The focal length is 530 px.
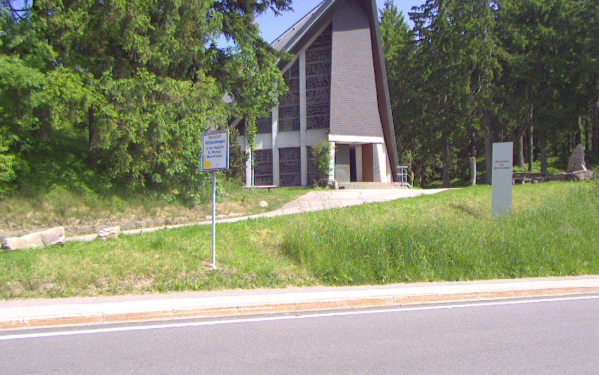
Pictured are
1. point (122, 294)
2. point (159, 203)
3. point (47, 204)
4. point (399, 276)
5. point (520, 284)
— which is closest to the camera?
point (122, 294)

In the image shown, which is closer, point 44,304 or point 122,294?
point 44,304

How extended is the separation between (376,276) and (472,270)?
10.1ft

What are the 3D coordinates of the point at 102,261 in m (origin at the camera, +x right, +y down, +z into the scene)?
(-3.77, 1.36, 9.83)

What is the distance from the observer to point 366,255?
41.0 feet

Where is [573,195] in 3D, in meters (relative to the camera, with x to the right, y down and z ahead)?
(10.16, 0.32, 20.38)

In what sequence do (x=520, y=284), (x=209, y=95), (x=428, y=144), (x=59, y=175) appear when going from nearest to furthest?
(x=520, y=284)
(x=59, y=175)
(x=209, y=95)
(x=428, y=144)

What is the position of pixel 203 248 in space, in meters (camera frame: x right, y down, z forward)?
(-2.11, 1.28, 11.40)

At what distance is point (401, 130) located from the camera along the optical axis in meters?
54.1

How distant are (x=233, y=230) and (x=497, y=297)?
6300 millimetres

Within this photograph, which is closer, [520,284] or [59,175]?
[520,284]

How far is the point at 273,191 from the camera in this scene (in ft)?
88.6

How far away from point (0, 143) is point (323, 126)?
888 inches

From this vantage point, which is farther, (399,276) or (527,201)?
(527,201)

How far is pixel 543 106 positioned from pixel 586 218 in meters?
28.9

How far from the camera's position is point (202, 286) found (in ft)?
32.9

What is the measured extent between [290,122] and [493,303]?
89.4 ft

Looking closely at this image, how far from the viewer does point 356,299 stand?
9.13m

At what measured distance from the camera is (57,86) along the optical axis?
552 inches

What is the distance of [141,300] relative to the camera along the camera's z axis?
25.7 feet

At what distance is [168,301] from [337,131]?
86.8ft

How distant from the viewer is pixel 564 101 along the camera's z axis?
145ft

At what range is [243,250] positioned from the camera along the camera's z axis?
12.1 m
